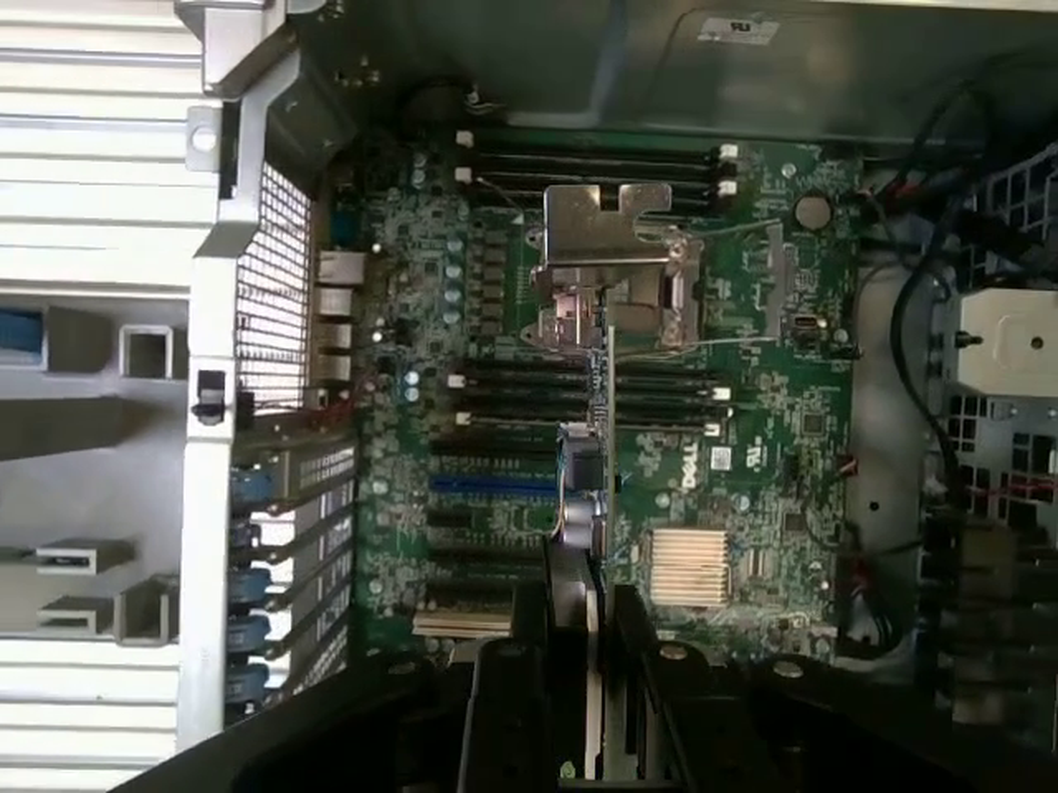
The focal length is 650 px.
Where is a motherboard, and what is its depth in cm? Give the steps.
Location: (733, 463)
Edge pixels: (353, 391), (851, 394)
Apparent size = √((851 - 353)² + (394 - 391)²) = 498 px
True size ≈ 28.6 cm
Distance = focal length × true size / apparent size = 650 × 28.6 / 498 = 37.3 cm
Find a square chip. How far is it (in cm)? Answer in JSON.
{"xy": [814, 422], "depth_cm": 37.4}
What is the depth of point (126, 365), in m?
0.35
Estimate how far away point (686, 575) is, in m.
0.37
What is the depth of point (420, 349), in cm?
37.7
